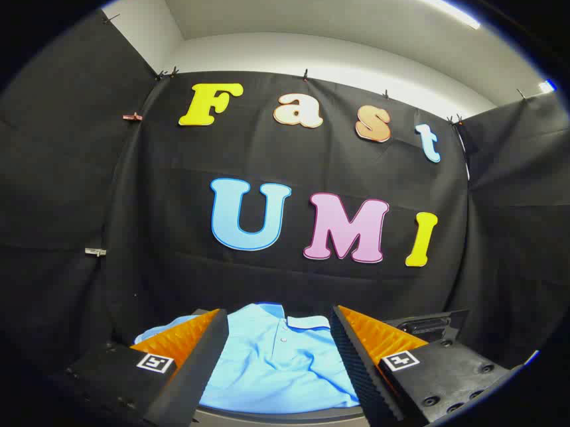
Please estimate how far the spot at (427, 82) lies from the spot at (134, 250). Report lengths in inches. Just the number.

96.2

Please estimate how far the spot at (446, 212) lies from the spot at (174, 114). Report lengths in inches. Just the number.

64.4

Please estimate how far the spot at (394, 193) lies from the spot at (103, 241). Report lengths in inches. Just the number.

55.9

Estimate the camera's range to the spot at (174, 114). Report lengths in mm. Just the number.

907

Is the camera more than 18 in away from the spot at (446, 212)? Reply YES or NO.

YES

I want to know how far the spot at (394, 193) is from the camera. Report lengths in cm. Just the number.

94.6

